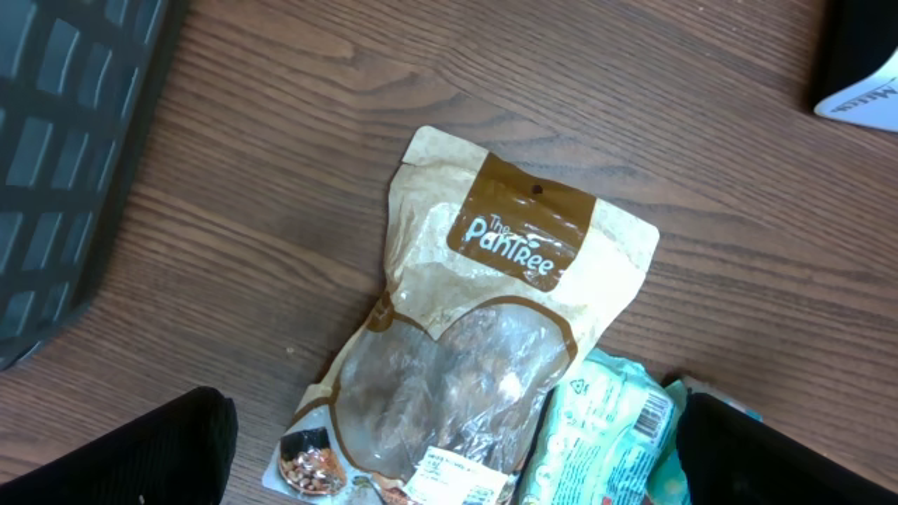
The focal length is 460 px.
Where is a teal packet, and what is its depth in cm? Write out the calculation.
Position in the image: (606, 429)
Edge pixels: (545, 421), (656, 461)
Apparent size = √((656 − 545)² + (461 − 421)²) = 118 px
Real size ≈ 7.1 cm
Depth = focal length × real size / apparent size = 460 × 7.1 / 118 = 27.7 cm
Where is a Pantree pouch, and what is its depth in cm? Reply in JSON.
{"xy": [515, 257], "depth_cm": 25.1}
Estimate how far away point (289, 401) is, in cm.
27.6
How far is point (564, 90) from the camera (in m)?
0.279
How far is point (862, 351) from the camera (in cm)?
30.4
